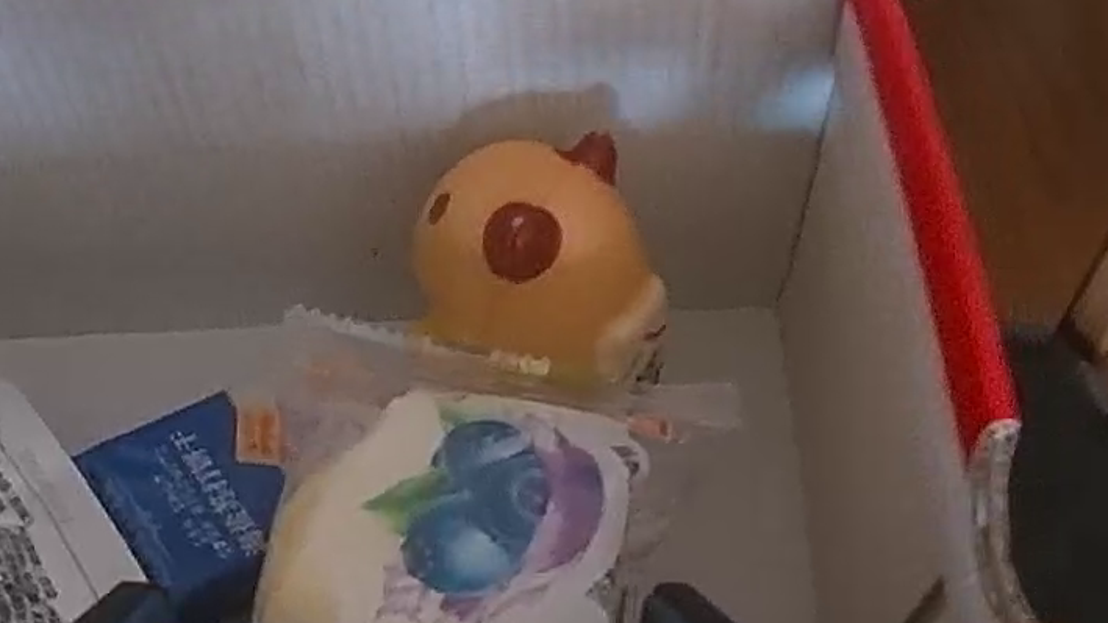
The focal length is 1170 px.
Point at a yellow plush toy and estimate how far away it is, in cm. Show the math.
Pixel: (533, 266)
Edge pixels: (418, 278), (645, 253)
Size in pixels = √((645 − 418)² + (278 − 253)²) = 228 px
Actual size ≈ 4.0 cm
Depth = focal length × actual size / size in pixels = 1170 × 4.0 / 228 = 20.5 cm
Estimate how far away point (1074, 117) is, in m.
1.260
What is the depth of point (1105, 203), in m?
1.183
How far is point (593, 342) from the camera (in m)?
0.197
